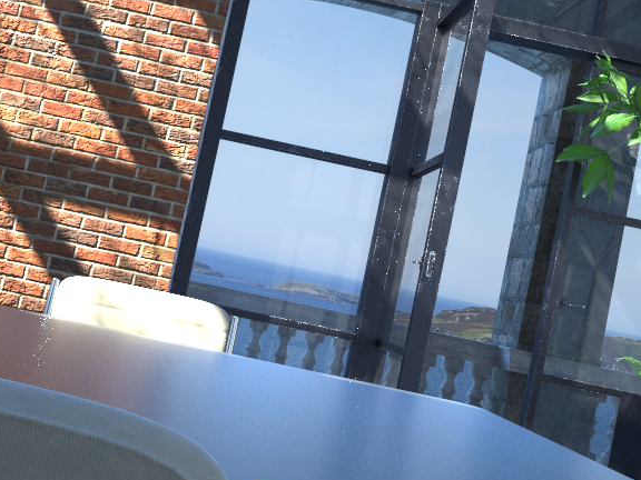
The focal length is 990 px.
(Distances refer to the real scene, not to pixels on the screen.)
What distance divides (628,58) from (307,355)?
213 centimetres

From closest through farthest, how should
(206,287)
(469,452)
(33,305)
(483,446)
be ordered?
1. (469,452)
2. (483,446)
3. (33,305)
4. (206,287)

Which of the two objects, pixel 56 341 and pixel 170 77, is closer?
pixel 56 341

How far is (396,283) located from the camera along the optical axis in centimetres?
468

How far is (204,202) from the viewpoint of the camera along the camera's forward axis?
4679 mm

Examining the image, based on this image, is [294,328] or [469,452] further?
[294,328]

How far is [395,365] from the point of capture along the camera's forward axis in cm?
432

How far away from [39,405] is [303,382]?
1740 millimetres

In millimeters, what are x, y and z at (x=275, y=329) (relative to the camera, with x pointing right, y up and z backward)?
(-220, -432, -4776)

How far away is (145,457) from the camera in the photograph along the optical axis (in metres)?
0.44

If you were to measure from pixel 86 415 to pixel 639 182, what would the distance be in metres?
4.88

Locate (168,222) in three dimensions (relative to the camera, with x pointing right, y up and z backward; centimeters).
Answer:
(-66, 8, -426)

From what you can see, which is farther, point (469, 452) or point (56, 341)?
point (56, 341)

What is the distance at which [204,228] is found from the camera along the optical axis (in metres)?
4.76

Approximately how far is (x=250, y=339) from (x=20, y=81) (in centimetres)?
162

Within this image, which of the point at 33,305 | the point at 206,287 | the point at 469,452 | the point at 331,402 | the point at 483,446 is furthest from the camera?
the point at 206,287

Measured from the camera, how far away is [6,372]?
1.29 meters

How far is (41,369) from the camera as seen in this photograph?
1.41 metres

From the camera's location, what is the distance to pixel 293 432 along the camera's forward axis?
1.34 metres

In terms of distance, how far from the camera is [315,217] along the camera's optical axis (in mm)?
4823

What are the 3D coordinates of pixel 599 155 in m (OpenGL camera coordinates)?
(1.29, 0.40, -4.72)

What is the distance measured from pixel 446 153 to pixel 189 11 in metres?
1.30

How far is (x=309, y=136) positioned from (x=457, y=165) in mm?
1008
